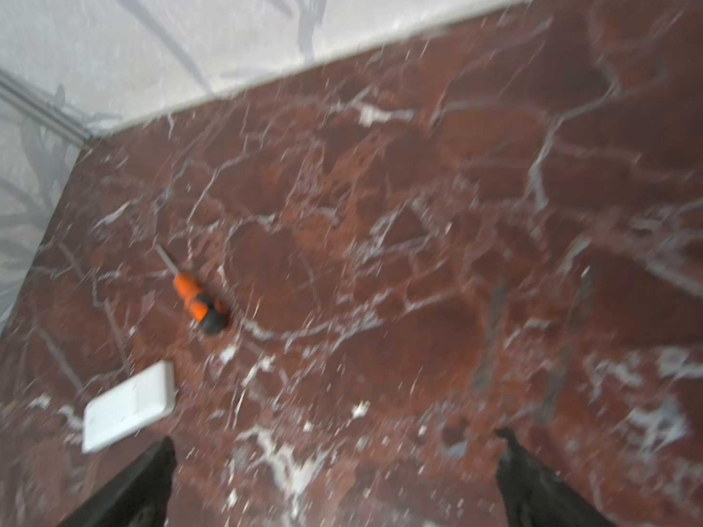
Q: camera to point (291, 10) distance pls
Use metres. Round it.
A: It's 0.43 m away.
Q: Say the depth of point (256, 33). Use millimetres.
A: Roughly 462 mm.
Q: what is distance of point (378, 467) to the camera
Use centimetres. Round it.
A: I'd say 25 cm.
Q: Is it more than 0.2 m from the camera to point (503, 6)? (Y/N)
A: Y
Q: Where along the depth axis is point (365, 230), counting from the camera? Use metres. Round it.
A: 0.33 m or so.
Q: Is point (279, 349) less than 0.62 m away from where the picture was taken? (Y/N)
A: Y
